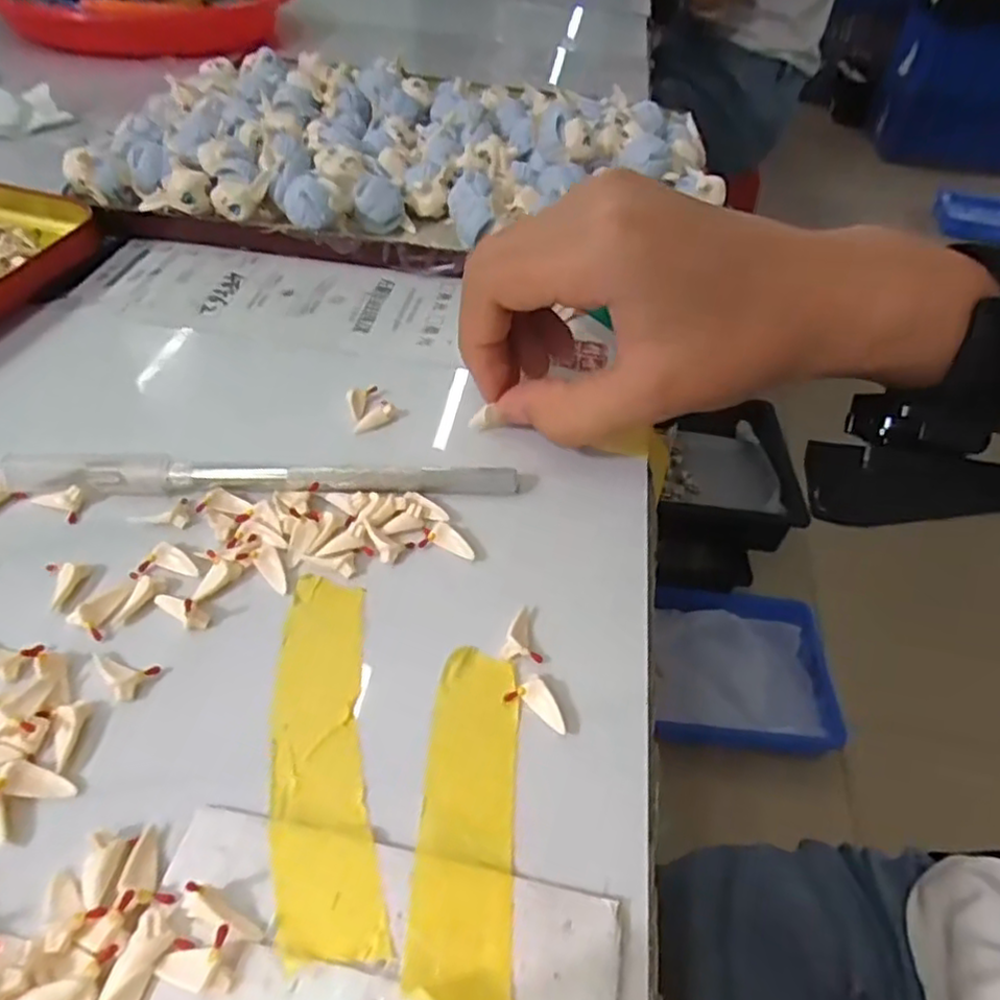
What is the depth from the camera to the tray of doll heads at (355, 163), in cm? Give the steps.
Edges: (108, 132), (723, 202)
Physical size across the line of sight: about 32.4 cm
Size in pixels = sqrt((723 - 108)^2 + (202 - 132)^2) = 619 px
Focal length: about 710 px
Depth = focal length * physical size / size in pixels = 710 * 32.4 / 619 = 37.2 cm
